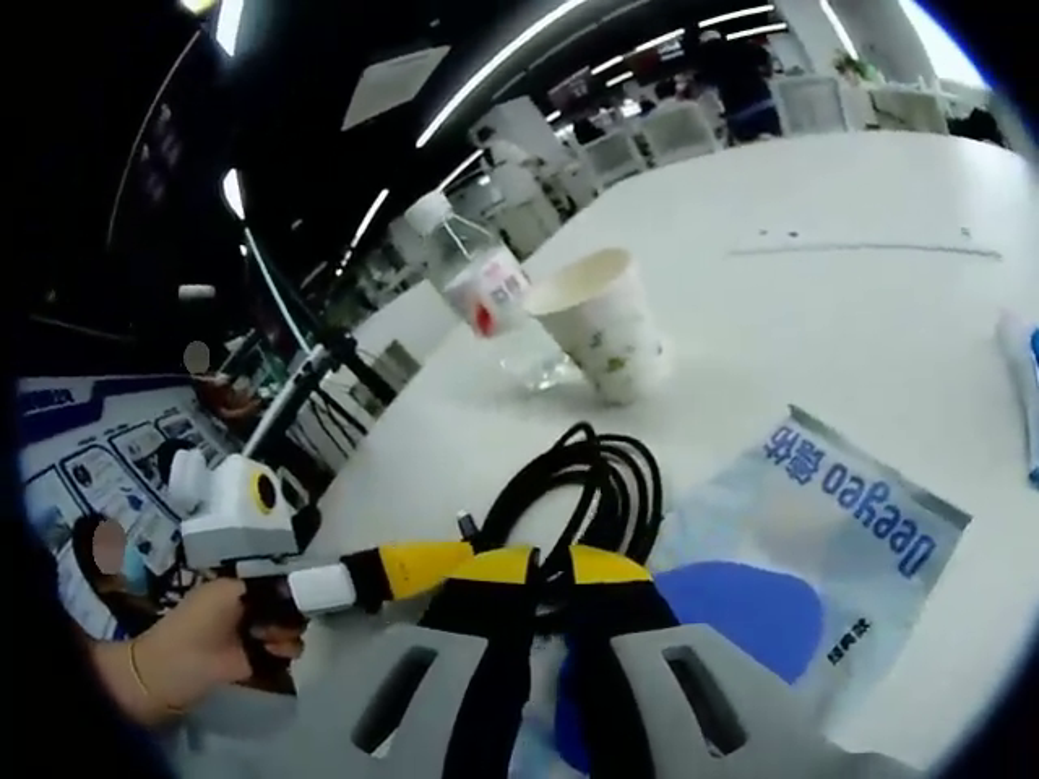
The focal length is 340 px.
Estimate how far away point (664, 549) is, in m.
0.13
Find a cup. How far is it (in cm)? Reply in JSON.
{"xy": [593, 307], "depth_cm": 16.6}
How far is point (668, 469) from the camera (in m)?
0.16
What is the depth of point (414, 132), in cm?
356.0
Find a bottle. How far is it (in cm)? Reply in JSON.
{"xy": [474, 271], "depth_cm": 22.0}
